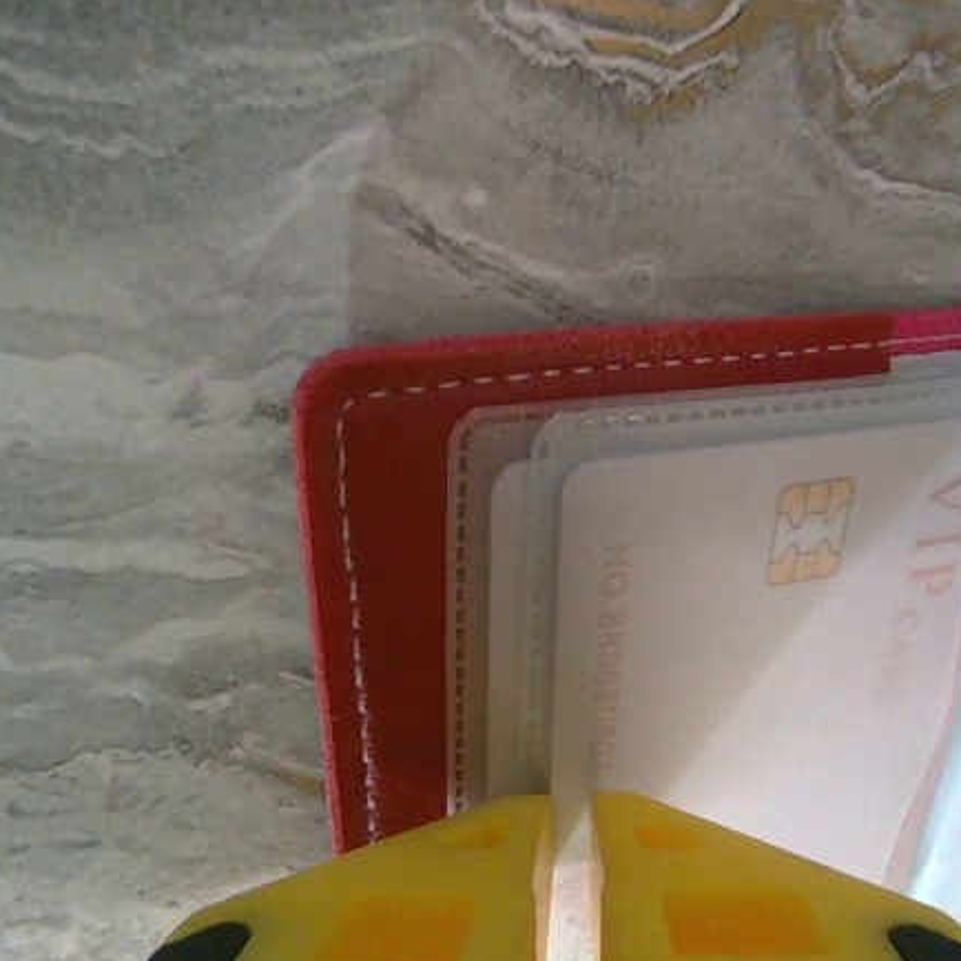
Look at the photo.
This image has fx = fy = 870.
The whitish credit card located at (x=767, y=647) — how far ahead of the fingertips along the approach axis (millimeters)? 8 millimeters.
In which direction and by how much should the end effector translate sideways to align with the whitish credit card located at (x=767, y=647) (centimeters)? Right 2.1 centimeters.
